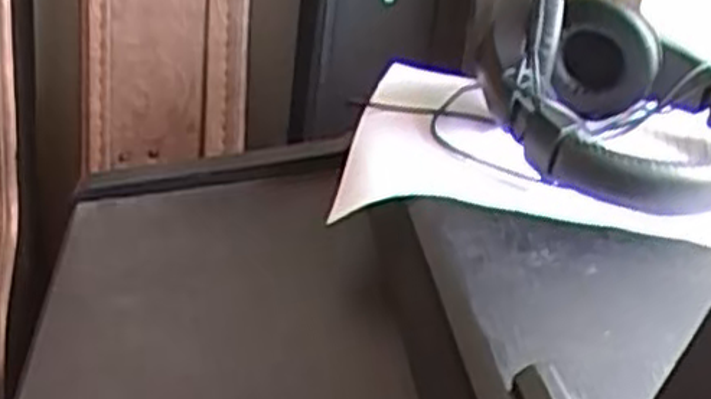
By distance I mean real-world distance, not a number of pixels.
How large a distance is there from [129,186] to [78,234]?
0.243 ft

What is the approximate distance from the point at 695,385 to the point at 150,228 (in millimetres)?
398

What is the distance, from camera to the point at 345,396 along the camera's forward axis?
1.535 feet

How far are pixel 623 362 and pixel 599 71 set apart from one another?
0.939 feet

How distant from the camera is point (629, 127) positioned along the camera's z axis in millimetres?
628

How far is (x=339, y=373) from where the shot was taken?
19.04 inches

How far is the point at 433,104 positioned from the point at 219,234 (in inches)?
6.53

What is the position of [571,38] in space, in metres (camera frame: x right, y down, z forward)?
(0.138, -0.103, 0.629)

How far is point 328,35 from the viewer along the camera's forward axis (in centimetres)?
106.4

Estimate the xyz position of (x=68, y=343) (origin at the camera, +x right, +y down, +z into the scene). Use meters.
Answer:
(-0.150, 0.075, 0.510)

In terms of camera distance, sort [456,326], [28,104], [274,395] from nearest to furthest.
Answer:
[456,326]
[274,395]
[28,104]

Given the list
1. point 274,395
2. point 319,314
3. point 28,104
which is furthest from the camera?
point 28,104

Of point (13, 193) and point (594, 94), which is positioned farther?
point (13, 193)

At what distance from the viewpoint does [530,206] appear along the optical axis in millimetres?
545

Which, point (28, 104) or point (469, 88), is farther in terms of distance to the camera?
point (28, 104)

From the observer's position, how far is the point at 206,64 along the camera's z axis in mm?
1091

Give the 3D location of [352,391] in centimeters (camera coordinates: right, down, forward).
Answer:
(-0.1, 9.2, 46.9)

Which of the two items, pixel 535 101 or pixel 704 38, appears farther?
pixel 704 38

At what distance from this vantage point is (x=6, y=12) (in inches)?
40.43

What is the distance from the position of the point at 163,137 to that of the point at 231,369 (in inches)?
22.37

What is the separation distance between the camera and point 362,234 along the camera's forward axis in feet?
1.823

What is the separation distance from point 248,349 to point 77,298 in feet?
0.345

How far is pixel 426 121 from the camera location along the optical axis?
0.632 meters
